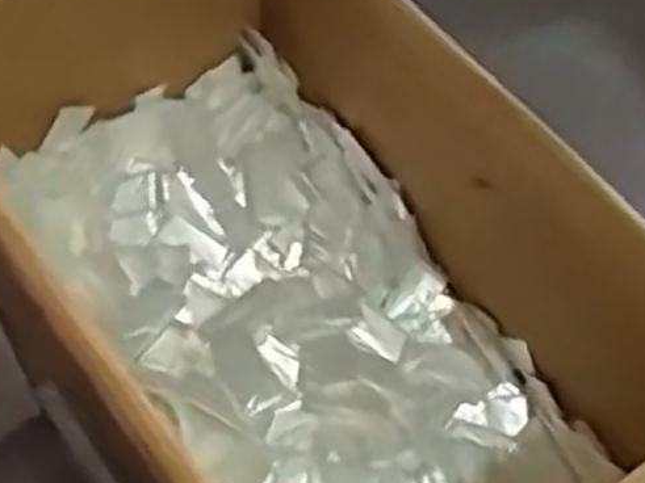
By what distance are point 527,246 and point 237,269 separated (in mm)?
227

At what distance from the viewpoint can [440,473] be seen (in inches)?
27.67

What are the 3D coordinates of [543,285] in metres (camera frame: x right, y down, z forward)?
(0.157, 0.031, 0.720)

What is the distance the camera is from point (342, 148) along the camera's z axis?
2.770 ft

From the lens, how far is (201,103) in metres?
0.87

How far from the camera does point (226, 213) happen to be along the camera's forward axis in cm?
80.4

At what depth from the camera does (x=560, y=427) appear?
0.76m

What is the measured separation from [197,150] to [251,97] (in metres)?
0.09

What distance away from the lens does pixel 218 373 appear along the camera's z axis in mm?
733

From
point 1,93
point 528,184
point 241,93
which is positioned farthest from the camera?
point 241,93

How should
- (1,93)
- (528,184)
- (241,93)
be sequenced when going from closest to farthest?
1. (528,184)
2. (1,93)
3. (241,93)

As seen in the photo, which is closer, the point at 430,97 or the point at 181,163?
the point at 430,97

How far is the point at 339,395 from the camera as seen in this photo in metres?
0.74

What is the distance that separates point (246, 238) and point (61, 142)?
6.31 inches

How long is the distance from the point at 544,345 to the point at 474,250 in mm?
89

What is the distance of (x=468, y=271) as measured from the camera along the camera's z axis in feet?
2.61

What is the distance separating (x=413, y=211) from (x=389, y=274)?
0.06 meters

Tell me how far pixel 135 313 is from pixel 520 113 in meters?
0.30

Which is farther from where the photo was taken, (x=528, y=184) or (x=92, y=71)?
(x=92, y=71)

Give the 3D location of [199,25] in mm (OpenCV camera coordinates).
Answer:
(-98, -172, 821)

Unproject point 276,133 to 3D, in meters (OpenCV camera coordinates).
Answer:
(-0.037, -0.088, 0.831)

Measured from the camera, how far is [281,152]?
2.688 feet

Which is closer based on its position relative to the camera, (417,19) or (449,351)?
(417,19)
